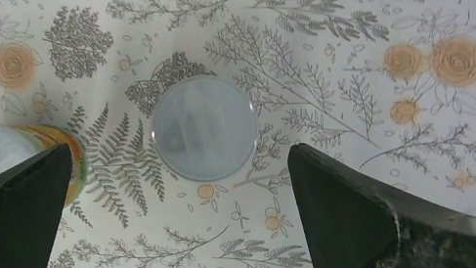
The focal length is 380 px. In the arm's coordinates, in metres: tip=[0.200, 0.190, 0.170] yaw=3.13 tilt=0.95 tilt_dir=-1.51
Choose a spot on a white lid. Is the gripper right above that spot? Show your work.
White lid: pixel (205, 125)
Where the gripper would land: (197, 146)
Gap right in the picture ≈ 0.005 m
Gap up in the picture ≈ 0.012 m
Picture right, in the arm's axes = (cos(yaw), sin(yaw)) = (cos(3.13), sin(3.13)) = (-1.000, 0.012)
Picture up, in the arm's axes = (-sin(yaw), cos(yaw)) = (-0.012, -1.000)
Move = gap right × picture right + gap up × picture up = 0.005 × (-1.000, 0.012) + 0.012 × (-0.012, -1.000) = (-0.005, -0.012) m
Goal = tip + move = (0.200, 0.190) + (-0.005, -0.012) = (0.195, 0.178) m
Length of the move = √((-0.005)² + (-0.012)²) = 0.013 m
Lined up (within 0.02 m)? 0.013 < 0.02, so yes
